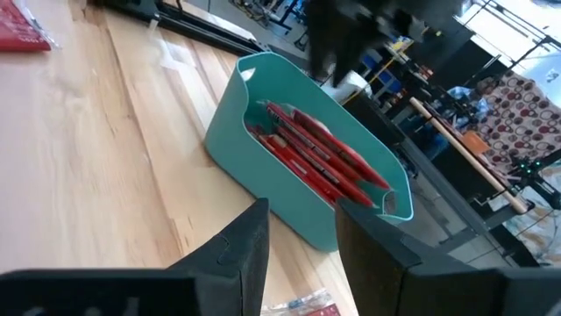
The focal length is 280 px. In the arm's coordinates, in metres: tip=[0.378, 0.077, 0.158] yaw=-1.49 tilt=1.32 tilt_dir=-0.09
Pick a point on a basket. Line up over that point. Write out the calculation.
Basket: pixel (262, 175)
Where the gripper would land: below the image
Gap right in the image ≈ 0.054 m
Gap up in the image ≈ 0.179 m
Image right, in the arm's axes = (cos(yaw), sin(yaw)) = (cos(-1.49), sin(-1.49)) = (0.081, -0.997)
Image up, in the arm's axes = (-sin(yaw), cos(yaw)) = (0.997, 0.081)
Move = gap right * image right + gap up * image up = 0.054 * (0.081, -0.997) + 0.179 * (0.997, 0.081) = (0.183, -0.039) m
Target = tip + move = (0.378, 0.077) + (0.183, -0.039) = (0.561, 0.038) m
Distance to move = sqrt(0.183^2 + (-0.039)^2) = 0.187 m
Lined up before the move (within 0.02 m)? 0.187 >= 0.02, so no
